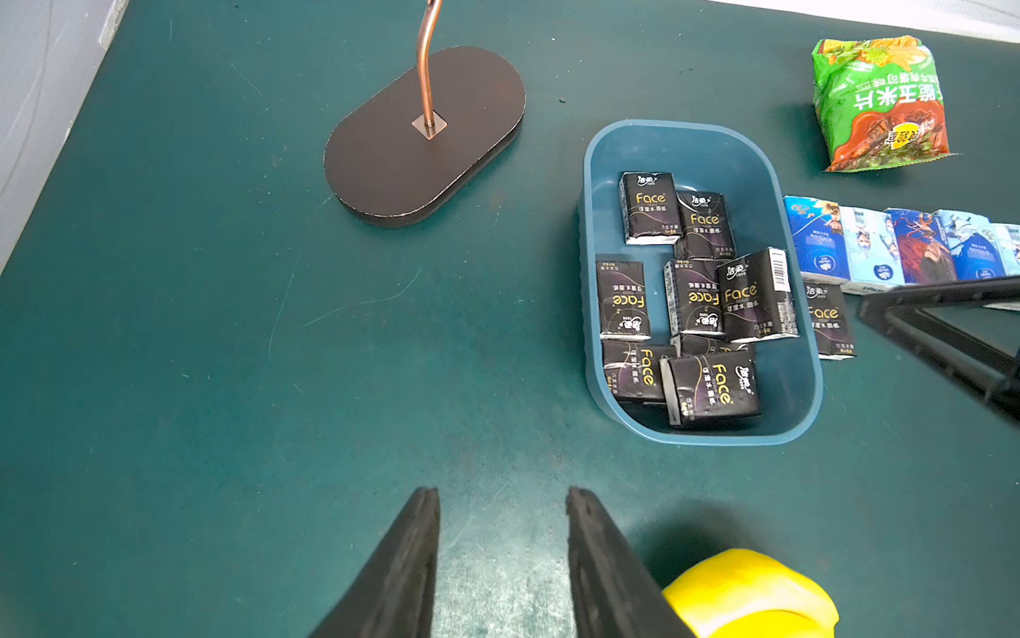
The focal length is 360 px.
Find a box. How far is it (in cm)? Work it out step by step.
Pixel: (816, 216)
Edges: (811, 197), (827, 282)
Size in pixels = sqrt((827 - 811)^2 + (282 - 197)^2) = 86 px
True size ≈ 7.7 cm
Distance = focal length * true size / size in pixels = 360 * 7.7 / 86 = 32.2 cm
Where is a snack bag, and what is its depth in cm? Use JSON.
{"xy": [880, 111], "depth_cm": 34.5}
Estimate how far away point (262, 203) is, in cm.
32.5
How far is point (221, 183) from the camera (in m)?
0.33
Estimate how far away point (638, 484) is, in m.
0.28
